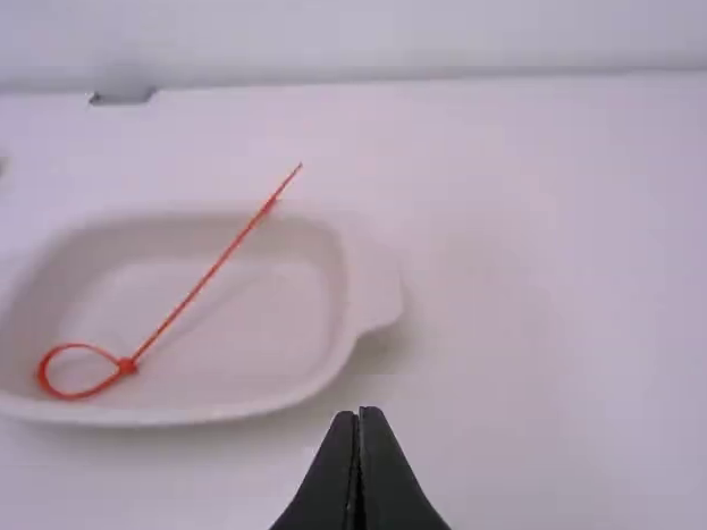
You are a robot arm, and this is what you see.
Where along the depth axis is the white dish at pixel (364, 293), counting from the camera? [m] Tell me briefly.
Looking through the camera, the white dish at pixel (364, 293) is about 0.250 m away.
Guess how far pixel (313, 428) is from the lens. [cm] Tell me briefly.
The distance from the camera to pixel (313, 428) is 22.1 cm.
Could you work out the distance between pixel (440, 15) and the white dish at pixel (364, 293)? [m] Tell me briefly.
Straight-line distance, pixel (440, 15) to the white dish at pixel (364, 293): 0.358 m.
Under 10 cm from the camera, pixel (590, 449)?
no
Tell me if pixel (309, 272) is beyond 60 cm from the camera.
no
